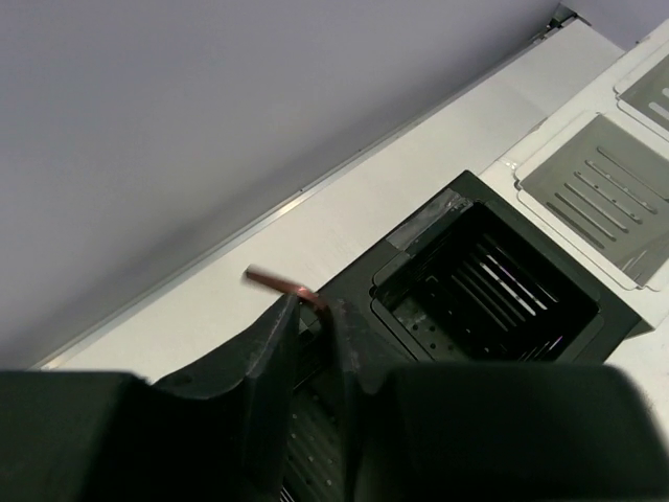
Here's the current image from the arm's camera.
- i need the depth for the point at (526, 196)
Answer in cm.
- 20.5 cm.
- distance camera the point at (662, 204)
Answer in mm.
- 232 mm.
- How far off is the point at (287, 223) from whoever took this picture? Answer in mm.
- 343 mm.
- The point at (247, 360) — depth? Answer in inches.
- 3.4 in.
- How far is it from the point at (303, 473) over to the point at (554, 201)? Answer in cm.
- 25.3 cm.
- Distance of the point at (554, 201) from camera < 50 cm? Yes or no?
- Yes.
